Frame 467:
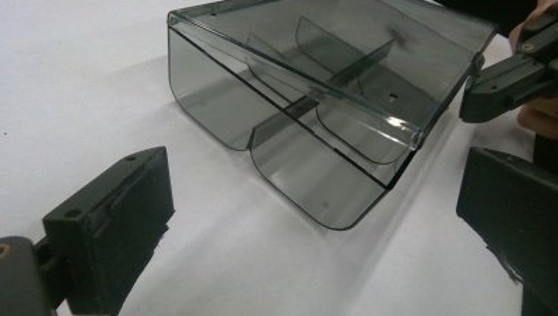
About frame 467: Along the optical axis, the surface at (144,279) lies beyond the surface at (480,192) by 0.03 meters.
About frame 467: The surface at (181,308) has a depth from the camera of 0.11 meters.
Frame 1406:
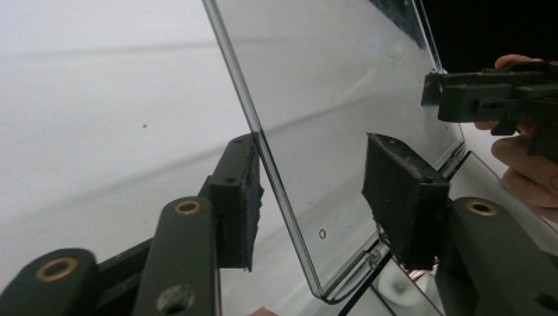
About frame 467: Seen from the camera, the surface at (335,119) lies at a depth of 0.20 meters.
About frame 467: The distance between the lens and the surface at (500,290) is 0.15 meters.
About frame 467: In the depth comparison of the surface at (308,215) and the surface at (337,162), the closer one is the surface at (337,162).
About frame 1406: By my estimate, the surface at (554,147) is 0.21 meters from the camera.
